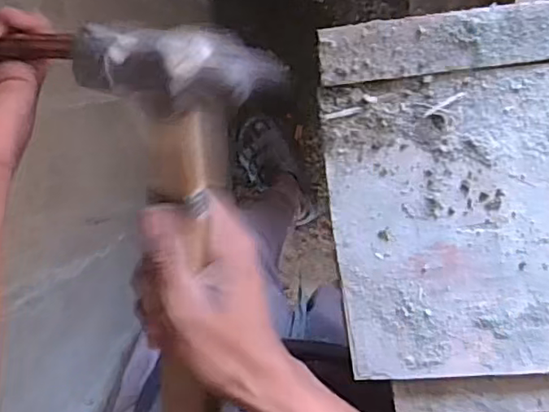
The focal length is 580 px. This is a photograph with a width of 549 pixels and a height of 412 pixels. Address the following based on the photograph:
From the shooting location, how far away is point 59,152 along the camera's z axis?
649 millimetres

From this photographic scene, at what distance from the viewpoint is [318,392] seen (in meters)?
0.364

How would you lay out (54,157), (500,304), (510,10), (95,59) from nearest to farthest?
(95,59)
(510,10)
(500,304)
(54,157)

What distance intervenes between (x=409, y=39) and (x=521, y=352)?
22.1 cm

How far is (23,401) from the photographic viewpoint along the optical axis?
1.969 ft

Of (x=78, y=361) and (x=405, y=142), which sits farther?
(x=78, y=361)

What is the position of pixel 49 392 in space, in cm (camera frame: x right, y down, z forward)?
(-23.4, 19.2, 64.5)

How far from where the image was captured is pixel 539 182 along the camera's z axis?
1.220 feet

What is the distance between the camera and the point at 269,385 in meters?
0.343

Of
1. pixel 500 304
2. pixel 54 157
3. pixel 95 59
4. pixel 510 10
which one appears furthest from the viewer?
pixel 54 157

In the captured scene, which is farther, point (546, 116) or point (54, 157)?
point (54, 157)

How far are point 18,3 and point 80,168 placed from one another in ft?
0.616

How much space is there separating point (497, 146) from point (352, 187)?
0.098 m

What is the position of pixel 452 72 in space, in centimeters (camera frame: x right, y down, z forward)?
(11.6, -8.7, 36.6)

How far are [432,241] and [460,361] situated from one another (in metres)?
0.084

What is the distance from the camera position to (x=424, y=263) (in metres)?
0.395

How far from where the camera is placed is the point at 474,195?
38.1 cm

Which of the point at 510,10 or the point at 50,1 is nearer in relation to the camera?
the point at 510,10

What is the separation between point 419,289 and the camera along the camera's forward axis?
39.8 centimetres

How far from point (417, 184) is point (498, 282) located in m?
0.084

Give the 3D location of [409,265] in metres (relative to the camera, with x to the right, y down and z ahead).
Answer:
(0.092, 0.040, 0.396)

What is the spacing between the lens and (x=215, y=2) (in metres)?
1.345
